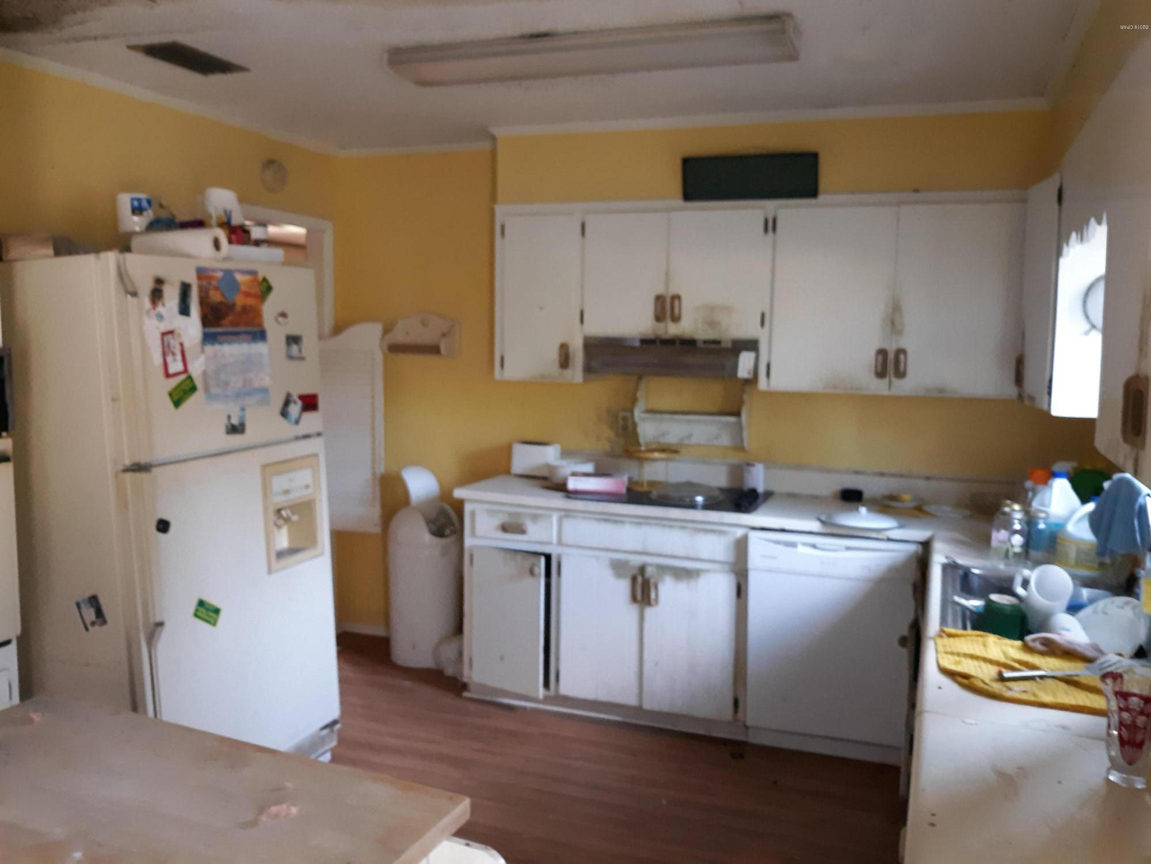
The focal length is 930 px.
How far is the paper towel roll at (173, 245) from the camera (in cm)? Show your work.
Edge pixels: (130, 244), (229, 244)
Physical span ≈ 31.5 cm
Span in the image = 229 − 130 = 99 px
Distance = focal length × physical span / span in the image = 930 × 31.5 / 99 = 295.9 cm
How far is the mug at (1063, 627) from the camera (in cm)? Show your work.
Edge pixels: (1044, 627), (1089, 642)
Physical span ≈ 12.1 cm
Span in the image = √((1089 − 1044)² + (642 − 627)²) = 47 px
Distance = focal length × physical span / span in the image = 930 × 12.1 / 47 = 239.4 cm
